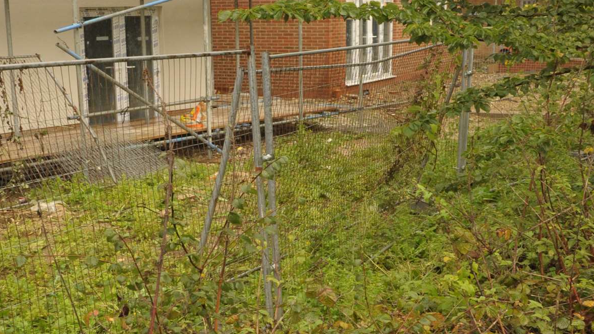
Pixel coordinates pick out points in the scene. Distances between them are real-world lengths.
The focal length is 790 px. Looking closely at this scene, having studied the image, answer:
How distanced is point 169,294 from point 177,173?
0.65 meters

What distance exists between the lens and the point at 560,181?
236 inches

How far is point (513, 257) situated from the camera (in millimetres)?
4837

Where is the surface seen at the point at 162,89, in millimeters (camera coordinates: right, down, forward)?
(-1513, -876, 8803)

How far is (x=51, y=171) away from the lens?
14.8 feet

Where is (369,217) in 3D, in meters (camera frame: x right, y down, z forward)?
(0.62, 0.44, 6.90)

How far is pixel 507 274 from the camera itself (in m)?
5.03

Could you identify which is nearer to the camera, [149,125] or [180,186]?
[180,186]

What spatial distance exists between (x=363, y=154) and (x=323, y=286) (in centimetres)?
289

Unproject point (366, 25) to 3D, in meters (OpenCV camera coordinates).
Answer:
(1.86, -3.80, 21.31)

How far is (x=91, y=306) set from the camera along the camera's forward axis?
17.2 feet

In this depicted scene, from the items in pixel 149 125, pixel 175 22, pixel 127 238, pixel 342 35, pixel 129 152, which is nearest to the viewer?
pixel 127 238

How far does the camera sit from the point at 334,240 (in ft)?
21.2

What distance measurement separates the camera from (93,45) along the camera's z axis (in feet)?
45.1

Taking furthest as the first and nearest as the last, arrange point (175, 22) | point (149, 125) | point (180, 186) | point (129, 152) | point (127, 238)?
point (175, 22)
point (149, 125)
point (129, 152)
point (180, 186)
point (127, 238)

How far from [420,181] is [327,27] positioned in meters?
10.9

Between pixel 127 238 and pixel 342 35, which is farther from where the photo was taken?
pixel 342 35

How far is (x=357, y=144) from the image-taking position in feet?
21.9

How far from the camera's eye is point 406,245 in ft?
22.7

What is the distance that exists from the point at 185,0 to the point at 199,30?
0.71 metres

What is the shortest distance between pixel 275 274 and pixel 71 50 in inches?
334

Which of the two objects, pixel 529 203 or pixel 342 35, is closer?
pixel 529 203

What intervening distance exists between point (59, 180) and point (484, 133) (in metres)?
4.44
